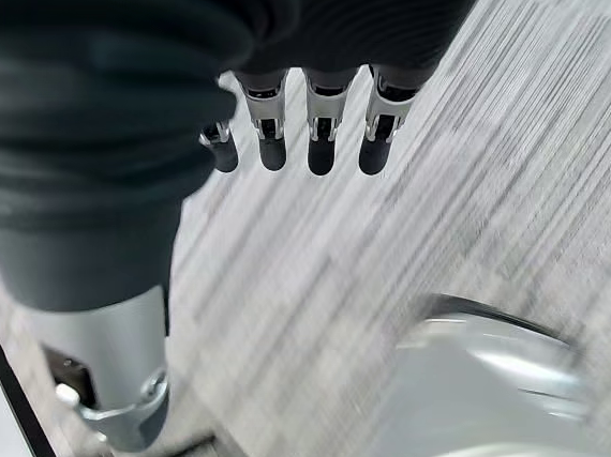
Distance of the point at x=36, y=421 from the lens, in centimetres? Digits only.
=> 94.8
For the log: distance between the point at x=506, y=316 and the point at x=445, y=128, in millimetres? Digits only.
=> 335
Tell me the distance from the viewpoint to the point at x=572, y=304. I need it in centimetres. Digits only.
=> 51.0
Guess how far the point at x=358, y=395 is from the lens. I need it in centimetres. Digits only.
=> 60.7
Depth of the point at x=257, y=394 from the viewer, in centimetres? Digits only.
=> 69.7
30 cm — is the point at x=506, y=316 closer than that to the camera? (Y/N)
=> N
